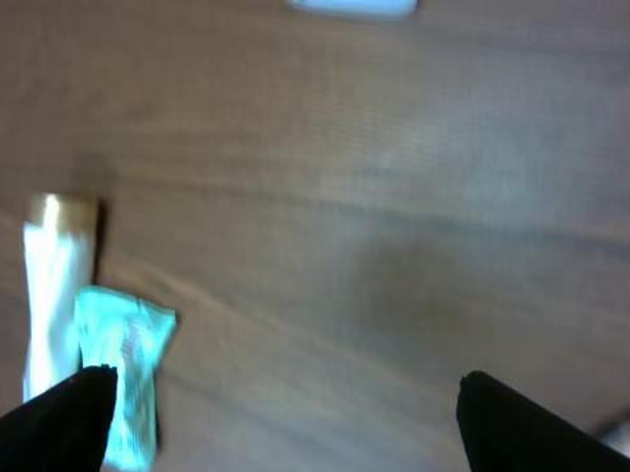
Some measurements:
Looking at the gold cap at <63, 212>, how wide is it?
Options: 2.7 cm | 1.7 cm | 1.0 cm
2.7 cm
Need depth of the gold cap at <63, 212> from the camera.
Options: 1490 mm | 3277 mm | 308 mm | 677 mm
308 mm
